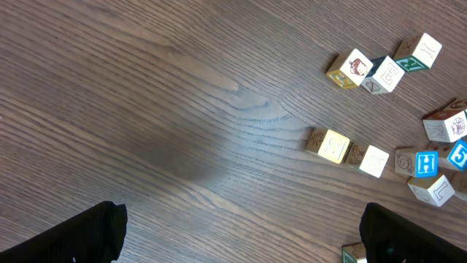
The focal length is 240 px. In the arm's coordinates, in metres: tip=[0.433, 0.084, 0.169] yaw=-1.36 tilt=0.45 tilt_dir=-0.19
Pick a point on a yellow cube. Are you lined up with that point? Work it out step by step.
Yellow cube: at (332, 145)
Spot straight below the gripper: (205, 154)
Gap right in the image ≈ 0.139 m
Gap up in the image ≈ 0.012 m
Image right, in the arm's axes = (cos(yaw), sin(yaw)) = (cos(-1.36), sin(-1.36)) = (0.209, -0.978)
Image up, in the arm's axes = (-sin(yaw), cos(yaw)) = (0.978, 0.209)
Move = gap right * image right + gap up * image up = 0.139 * (0.209, -0.978) + 0.012 * (0.978, 0.209) = (0.041, -0.133) m
Goal = tip + move = (0.433, 0.084) + (0.041, -0.133) = (0.474, -0.049) m
Distance to move = sqrt(0.041^2 + (-0.133)^2) = 0.139 m
Lined up (within 0.02 m)? 0.139 >= 0.02, so no
